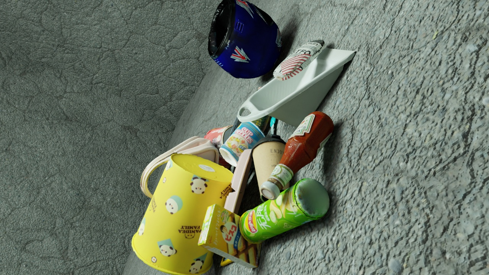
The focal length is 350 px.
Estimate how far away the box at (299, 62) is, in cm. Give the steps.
Opposite edges: (276, 79), (322, 39)
Real size ≈ 14.8 cm
Size in the image = √((322 − 276)² + (79 − 39)²) = 61 px
Distance = focal length × real size ÷ size in the image = 350 × 14.8 ÷ 61 = 84.9 cm
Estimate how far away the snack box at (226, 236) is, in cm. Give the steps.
Opposite edges: (203, 223), (260, 249)
Real size ≈ 13.3 cm
Size in the image = √((260 − 203)² + (249 − 223)²) = 63 px
Distance = focal length × real size ÷ size in the image = 350 × 13.3 ÷ 63 = 73.9 cm
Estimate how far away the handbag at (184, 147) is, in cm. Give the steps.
Opposite edges: (140, 185), (215, 146)
Real size ≈ 25.3 cm
Size in the image = √((215 − 140)² + (185 − 146)²) = 85 px
Distance = focal length × real size ÷ size in the image = 350 × 25.3 ÷ 85 = 104.2 cm
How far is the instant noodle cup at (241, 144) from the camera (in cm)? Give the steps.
Opposite edges: (256, 125), (224, 160)
Real size ≈ 13.3 cm
Size in the image = √((256 − 224)² + (160 − 125)²) = 47 px
Distance = focal length × real size ÷ size in the image = 350 × 13.3 ÷ 47 = 99.0 cm
